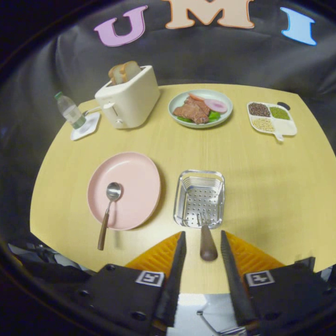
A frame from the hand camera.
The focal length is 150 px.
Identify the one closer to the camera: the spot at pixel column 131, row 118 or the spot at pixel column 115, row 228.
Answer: the spot at pixel column 115, row 228
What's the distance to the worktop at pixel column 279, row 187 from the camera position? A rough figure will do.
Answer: 28 centimeters
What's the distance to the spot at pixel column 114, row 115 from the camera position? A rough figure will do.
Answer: 42 centimeters
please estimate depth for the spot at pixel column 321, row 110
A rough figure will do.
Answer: 45 centimeters
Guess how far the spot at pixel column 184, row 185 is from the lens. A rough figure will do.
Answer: 28 centimeters
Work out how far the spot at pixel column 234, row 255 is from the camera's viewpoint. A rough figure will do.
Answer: 8 centimeters
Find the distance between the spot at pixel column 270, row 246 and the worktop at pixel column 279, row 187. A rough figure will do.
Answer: 16 centimeters
